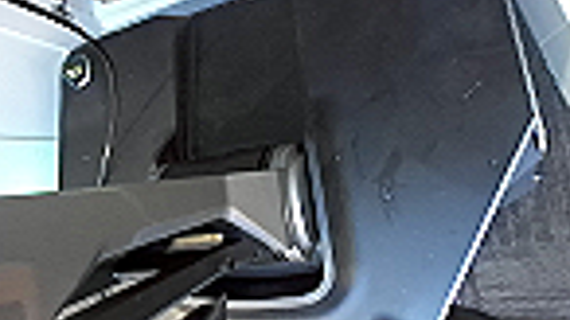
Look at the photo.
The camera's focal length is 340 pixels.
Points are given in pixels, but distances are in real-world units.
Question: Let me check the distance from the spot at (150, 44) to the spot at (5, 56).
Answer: 276 millimeters

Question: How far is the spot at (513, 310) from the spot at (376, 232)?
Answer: 396 millimeters

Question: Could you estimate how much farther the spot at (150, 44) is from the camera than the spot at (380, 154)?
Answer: 120 millimeters

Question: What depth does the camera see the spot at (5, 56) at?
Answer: 557 millimeters

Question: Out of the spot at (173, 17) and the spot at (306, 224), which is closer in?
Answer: The spot at (306, 224)

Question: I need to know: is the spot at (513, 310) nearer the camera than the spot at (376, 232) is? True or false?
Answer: False

